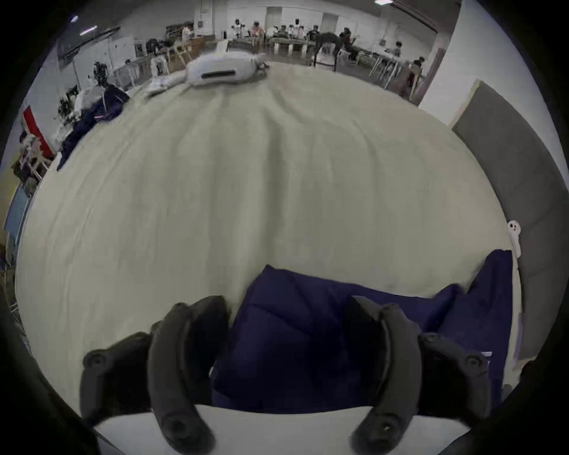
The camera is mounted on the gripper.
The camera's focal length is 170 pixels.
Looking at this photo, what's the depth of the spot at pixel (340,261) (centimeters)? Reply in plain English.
The image puts the spot at pixel (340,261) at a depth of 12.2 centimeters.
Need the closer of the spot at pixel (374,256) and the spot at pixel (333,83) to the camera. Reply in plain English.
When the spot at pixel (374,256) and the spot at pixel (333,83) are compared by distance to the camera, the closer is the spot at pixel (374,256).
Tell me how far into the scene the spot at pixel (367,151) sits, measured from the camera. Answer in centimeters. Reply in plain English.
The range from the camera to the spot at pixel (367,151) is 18.8 centimeters.
